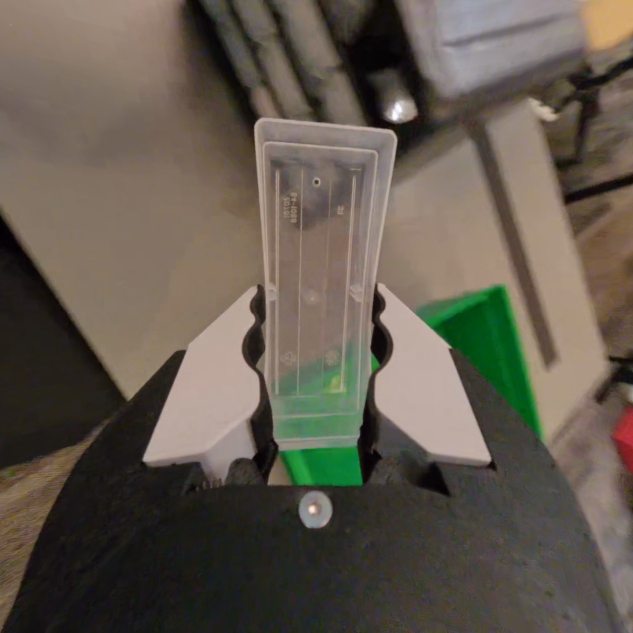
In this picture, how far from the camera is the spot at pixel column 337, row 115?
19.9 cm
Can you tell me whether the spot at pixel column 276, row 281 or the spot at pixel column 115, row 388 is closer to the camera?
The spot at pixel column 276, row 281
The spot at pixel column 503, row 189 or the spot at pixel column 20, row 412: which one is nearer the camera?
The spot at pixel column 20, row 412
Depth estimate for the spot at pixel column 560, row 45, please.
16.9 cm
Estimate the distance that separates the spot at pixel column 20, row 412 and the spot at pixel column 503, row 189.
70.0 cm
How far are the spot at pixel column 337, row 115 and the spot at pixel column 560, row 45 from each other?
13.9 cm
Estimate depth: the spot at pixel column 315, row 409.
15.0 cm
